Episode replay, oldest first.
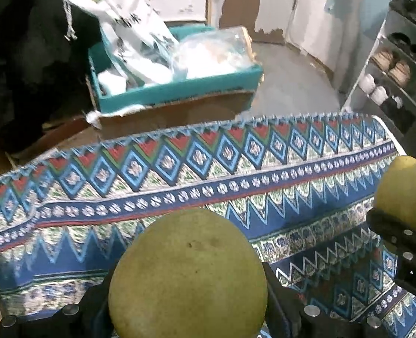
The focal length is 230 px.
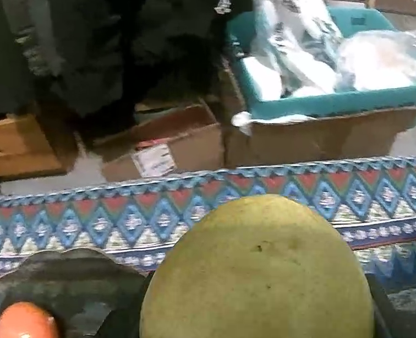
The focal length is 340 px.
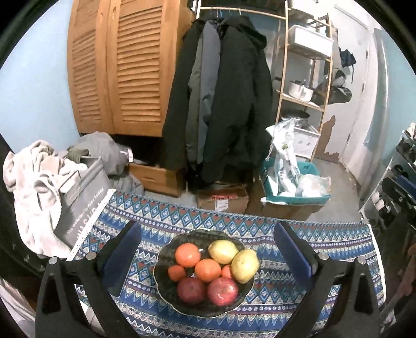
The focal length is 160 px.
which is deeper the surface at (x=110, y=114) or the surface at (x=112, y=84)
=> The surface at (x=110, y=114)
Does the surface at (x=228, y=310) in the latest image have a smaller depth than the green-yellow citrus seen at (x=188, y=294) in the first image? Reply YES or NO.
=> NO
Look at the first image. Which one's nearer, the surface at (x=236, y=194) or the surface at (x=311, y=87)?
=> The surface at (x=236, y=194)
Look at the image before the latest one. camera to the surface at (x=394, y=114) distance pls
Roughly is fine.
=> Approx. 52 cm
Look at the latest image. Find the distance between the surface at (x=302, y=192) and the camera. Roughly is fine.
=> Approx. 65 cm
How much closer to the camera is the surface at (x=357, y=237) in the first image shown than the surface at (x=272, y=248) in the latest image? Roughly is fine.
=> 15 cm
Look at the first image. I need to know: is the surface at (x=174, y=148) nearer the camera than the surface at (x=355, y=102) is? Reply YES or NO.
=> YES
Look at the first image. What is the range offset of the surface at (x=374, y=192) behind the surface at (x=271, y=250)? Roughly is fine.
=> Approx. 7 cm
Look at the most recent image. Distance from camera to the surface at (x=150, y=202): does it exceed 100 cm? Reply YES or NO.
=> NO
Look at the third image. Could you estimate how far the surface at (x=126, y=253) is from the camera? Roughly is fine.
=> Approx. 8 cm
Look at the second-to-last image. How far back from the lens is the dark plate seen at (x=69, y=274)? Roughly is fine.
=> Approx. 31 cm
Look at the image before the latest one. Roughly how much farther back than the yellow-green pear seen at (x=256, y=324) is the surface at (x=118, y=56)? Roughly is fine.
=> Approx. 45 cm
